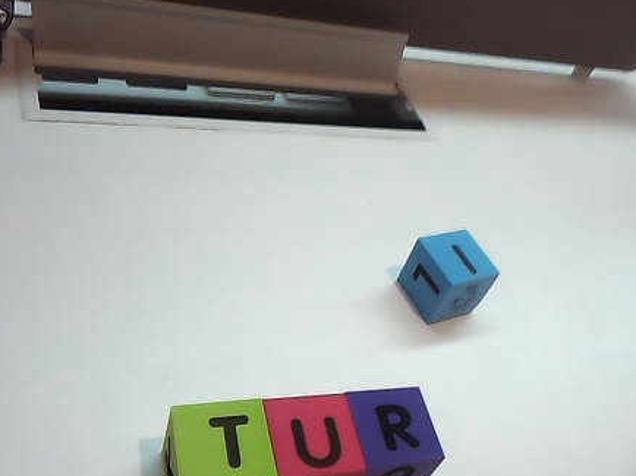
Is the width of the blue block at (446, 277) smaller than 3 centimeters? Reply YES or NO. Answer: NO
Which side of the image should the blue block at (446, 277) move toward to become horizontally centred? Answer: left
